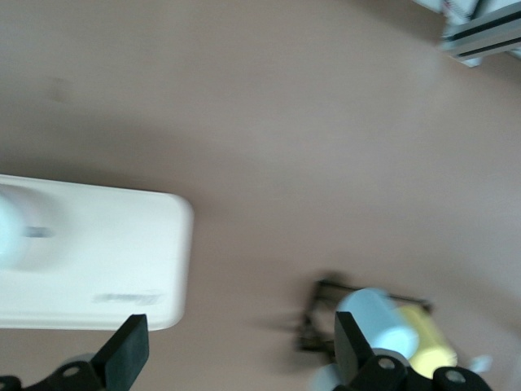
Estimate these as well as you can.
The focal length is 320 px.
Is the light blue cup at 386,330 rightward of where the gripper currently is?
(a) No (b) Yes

b

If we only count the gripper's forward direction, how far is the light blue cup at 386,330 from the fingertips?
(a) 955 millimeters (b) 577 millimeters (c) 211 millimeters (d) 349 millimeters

c

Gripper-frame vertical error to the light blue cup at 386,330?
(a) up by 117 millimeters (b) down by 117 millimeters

b

